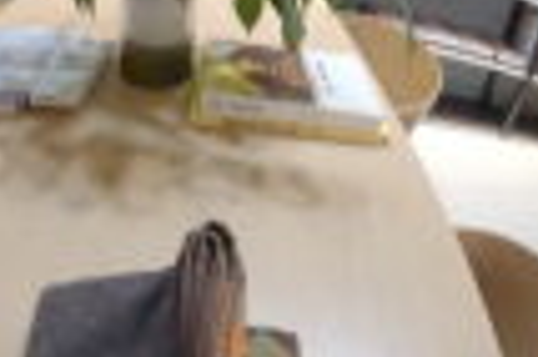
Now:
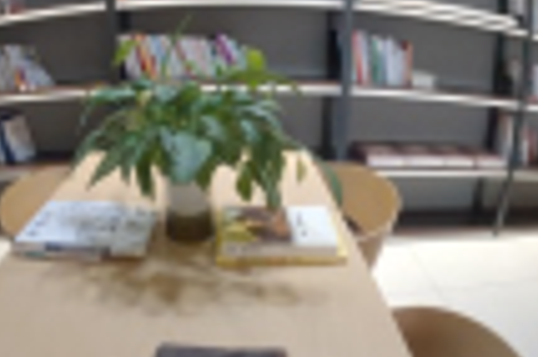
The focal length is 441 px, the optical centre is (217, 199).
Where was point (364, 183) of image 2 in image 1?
[391, 45]
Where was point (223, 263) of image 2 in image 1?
[201, 125]
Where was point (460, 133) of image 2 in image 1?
[480, 19]
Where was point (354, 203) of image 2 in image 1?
[376, 65]
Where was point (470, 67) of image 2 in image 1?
out of view
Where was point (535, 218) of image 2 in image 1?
out of view
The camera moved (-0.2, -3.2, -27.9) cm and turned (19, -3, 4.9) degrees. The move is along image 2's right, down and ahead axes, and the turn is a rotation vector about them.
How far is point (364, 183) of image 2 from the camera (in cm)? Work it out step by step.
In image 1: (391, 45)
Lens distortion: too large to triangulate
Estimated depth ≈ 119.7 cm
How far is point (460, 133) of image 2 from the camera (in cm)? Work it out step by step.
In image 1: (480, 19)
Lens distortion: too large to triangulate
Estimated depth ≈ 233.8 cm
